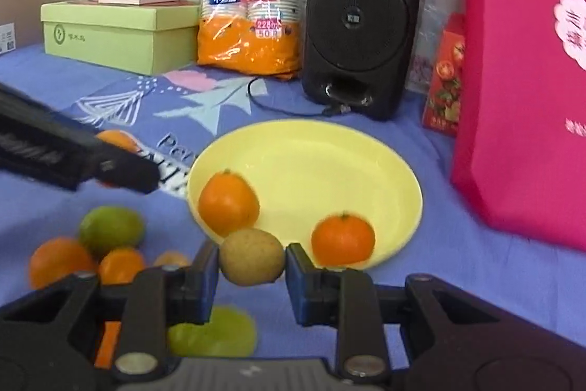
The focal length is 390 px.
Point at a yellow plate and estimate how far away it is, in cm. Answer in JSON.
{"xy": [308, 171], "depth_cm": 34.0}
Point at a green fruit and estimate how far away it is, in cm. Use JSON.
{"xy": [110, 228], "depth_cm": 24.0}
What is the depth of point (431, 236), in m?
0.271
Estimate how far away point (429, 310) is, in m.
0.072
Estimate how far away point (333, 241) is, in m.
0.235
